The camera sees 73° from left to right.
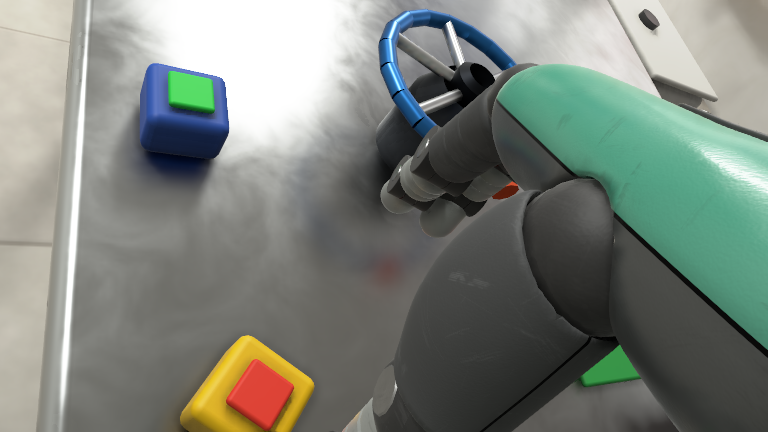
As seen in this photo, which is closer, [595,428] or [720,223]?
[720,223]

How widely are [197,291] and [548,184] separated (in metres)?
0.314

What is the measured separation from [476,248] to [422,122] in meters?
0.329

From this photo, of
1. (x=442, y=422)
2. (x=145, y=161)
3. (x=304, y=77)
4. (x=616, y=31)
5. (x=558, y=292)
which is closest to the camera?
(x=558, y=292)

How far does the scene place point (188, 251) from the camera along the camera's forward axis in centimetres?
38.1

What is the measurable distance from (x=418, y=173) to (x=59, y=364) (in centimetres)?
25.2

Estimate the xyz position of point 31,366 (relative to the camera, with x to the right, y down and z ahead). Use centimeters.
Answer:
(-68.1, 29.1, 100.9)

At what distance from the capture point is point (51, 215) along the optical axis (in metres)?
1.160

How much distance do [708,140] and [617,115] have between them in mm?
19

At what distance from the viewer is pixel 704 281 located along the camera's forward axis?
0.231ft

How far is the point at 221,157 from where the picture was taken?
17.11 inches

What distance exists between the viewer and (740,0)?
371.3 cm

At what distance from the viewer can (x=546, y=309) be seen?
93 mm

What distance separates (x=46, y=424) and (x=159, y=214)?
0.150 meters

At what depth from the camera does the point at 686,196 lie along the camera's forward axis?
0.257 feet

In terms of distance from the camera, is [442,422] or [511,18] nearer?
[442,422]

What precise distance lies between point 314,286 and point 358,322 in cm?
4.6

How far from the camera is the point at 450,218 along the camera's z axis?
0.255 m

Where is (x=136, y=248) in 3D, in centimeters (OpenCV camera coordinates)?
(-17.2, 2.3, 36.3)

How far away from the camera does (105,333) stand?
1.074 feet

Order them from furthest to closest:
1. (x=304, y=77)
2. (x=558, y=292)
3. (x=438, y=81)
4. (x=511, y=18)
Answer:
(x=511, y=18) → (x=304, y=77) → (x=438, y=81) → (x=558, y=292)

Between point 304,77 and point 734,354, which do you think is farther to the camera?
point 304,77

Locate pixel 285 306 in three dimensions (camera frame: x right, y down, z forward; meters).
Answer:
(-0.075, 0.069, 0.399)
